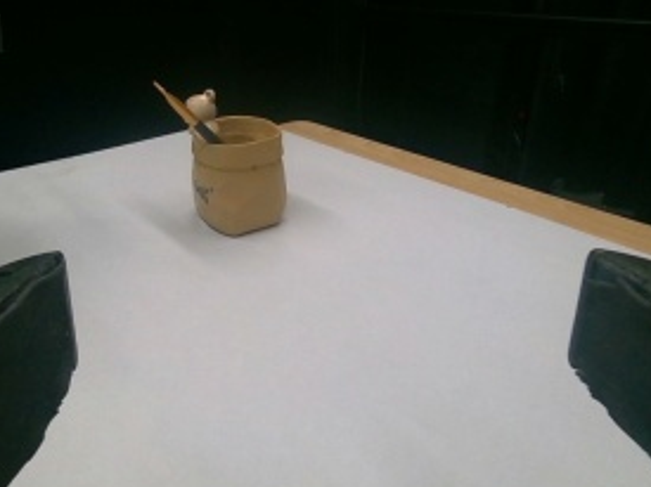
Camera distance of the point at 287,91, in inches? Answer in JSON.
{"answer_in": 54.0}
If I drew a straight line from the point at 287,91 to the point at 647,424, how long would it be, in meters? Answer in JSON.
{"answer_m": 1.371}
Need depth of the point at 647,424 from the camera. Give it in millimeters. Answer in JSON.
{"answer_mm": 79}
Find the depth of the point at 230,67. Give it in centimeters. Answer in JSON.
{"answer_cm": 122.3}
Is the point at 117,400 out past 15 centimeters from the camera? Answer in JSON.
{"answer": true}
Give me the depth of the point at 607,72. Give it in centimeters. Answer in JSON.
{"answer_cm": 160.6}
